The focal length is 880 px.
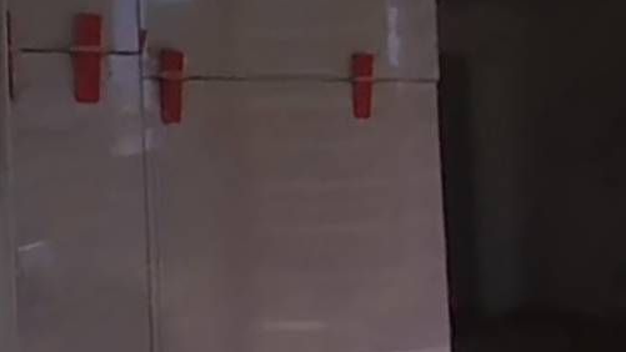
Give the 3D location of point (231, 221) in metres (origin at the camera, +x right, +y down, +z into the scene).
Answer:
(-0.211, 0.118, 2.263)

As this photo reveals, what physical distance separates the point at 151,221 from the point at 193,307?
1.575 m

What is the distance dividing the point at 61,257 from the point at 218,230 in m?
1.535

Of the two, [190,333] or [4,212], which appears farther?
[190,333]

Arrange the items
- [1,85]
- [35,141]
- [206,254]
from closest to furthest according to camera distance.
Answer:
[1,85]
[35,141]
[206,254]

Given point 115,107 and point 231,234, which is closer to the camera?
point 115,107

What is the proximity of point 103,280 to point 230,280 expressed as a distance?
5.076ft

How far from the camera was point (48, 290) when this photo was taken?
733 mm

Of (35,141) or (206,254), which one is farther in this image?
(206,254)

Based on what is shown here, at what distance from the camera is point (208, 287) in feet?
7.463

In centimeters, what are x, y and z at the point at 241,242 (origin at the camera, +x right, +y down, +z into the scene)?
(-18.6, 17.4, 227.9)

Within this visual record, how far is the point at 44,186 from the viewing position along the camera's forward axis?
2.400ft

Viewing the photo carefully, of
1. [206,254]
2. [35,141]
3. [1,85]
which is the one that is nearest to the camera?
[1,85]

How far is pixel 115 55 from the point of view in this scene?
0.730 meters

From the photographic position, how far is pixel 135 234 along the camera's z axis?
73.8 centimetres

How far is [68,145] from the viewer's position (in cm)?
72.8

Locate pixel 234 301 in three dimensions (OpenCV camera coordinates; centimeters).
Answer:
(-20.5, 32.7, 227.6)

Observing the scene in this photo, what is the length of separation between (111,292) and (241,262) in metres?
1.551

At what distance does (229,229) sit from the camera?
7.435 feet

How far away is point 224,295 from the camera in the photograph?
7.379 ft

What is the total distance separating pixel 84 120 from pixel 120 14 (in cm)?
9.4

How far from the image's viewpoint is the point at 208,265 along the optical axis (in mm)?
2283

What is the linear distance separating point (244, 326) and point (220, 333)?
0.211 feet
